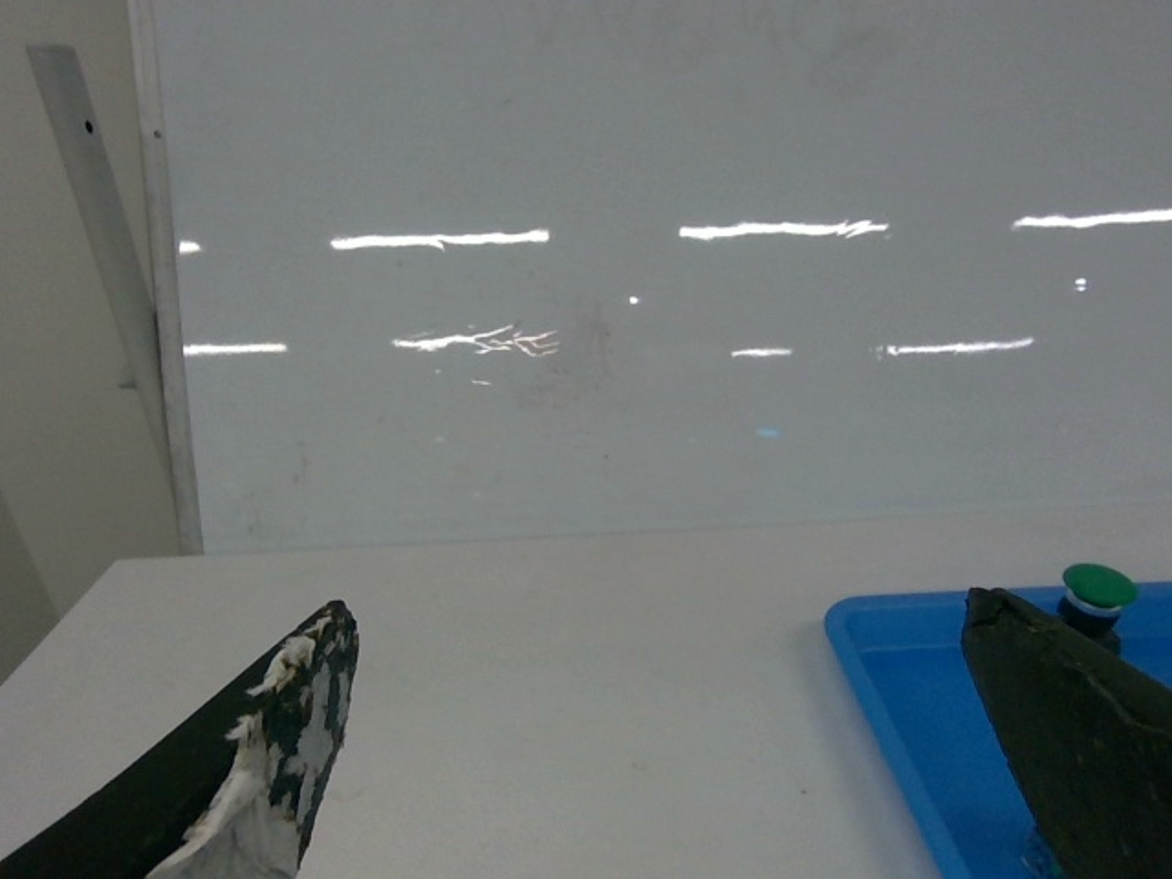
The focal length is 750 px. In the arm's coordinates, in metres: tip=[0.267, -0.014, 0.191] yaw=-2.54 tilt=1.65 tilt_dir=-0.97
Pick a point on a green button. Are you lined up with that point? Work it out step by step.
Green button: pixel (1099, 590)
Where the gripper would land if lowered straight down: below the image
Gap right in the image ≈ 0.279 m
Gap up in the image ≈ 0.277 m
Image right, in the arm's axes = (cos(yaw), sin(yaw)) = (cos(-2.54), sin(-2.54)) = (-0.824, -0.566)
Image up, in the arm's axes = (-sin(yaw), cos(yaw)) = (0.566, -0.824)
Move = gap right × image right + gap up × image up = 0.279 × (-0.824, -0.566) + 0.277 × (0.566, -0.824) = (-0.073, -0.386) m
New position = tip + move = (0.267, -0.014) + (-0.073, -0.386) = (0.194, -0.400) m
Length of the move = √((-0.073)² + (-0.386)²) = 0.393 m
Lined up (within 0.02 m)? 0.393 ≥ 0.02, so no
